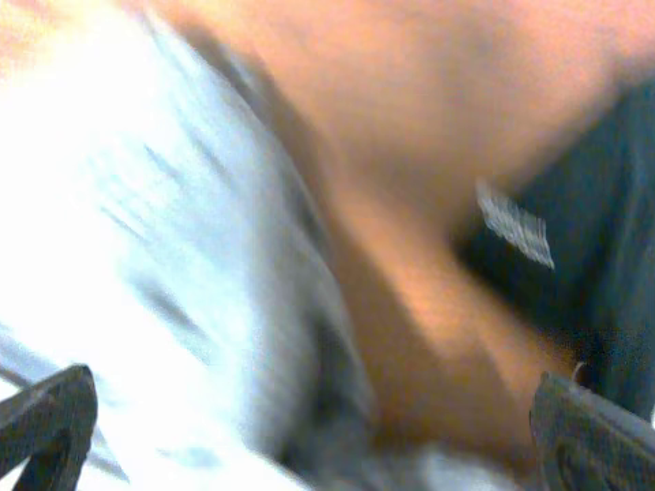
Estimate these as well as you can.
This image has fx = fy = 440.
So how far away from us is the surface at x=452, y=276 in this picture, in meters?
0.273 m
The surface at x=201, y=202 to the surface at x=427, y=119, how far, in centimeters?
15.2 cm
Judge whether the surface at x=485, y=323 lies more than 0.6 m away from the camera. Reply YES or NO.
NO
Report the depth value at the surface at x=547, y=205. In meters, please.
0.276 m
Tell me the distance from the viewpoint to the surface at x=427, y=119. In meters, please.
0.286 m
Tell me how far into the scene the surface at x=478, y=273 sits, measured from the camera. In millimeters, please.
274 mm
